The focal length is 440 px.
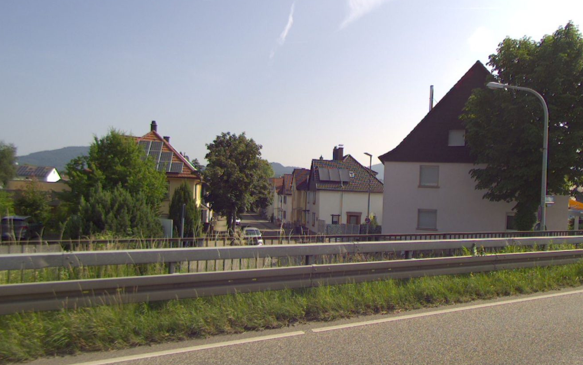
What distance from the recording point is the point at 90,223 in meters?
15.4

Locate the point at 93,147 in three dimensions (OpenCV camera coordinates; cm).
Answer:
(-1303, -221, 2963)

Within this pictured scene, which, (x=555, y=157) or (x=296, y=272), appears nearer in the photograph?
(x=296, y=272)

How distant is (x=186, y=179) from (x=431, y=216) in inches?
788

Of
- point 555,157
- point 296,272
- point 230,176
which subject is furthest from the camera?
point 230,176

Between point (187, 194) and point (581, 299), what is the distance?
26.8 metres

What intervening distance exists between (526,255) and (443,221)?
22.1m

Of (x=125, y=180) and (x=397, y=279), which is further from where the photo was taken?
(x=125, y=180)

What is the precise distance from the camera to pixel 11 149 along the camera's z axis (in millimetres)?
80829

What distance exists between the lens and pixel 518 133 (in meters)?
23.5

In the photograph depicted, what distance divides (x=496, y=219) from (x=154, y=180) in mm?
23378

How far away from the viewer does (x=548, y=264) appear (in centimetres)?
897

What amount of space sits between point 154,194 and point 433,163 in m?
19.5

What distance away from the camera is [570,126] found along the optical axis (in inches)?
880

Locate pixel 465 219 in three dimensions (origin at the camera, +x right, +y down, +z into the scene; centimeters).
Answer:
(1200, 246, 2953)

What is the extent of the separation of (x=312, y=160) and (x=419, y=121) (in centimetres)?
2561

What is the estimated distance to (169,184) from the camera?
36.9 m

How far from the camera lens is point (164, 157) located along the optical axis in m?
31.5

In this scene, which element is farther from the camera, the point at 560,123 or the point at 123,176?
the point at 123,176

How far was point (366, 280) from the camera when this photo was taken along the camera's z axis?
261 inches

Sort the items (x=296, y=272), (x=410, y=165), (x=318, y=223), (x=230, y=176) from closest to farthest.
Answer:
(x=296, y=272)
(x=230, y=176)
(x=410, y=165)
(x=318, y=223)

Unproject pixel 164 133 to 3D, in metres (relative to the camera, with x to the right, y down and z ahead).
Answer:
(-13.92, -5.15, 48.97)

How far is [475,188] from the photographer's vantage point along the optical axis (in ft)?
96.5
